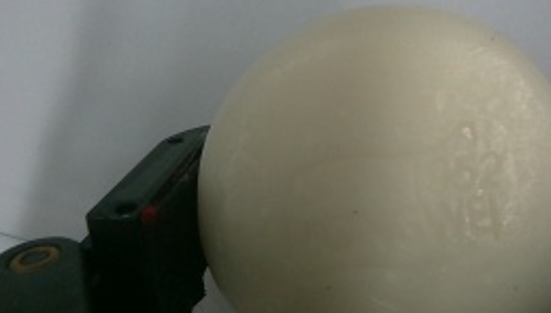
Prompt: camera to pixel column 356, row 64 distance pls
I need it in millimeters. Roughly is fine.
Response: 66

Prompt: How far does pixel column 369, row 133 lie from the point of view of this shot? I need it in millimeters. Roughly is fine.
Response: 64

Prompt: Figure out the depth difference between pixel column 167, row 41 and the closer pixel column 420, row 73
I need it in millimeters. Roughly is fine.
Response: 53

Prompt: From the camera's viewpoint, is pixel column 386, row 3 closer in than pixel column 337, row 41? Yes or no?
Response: no

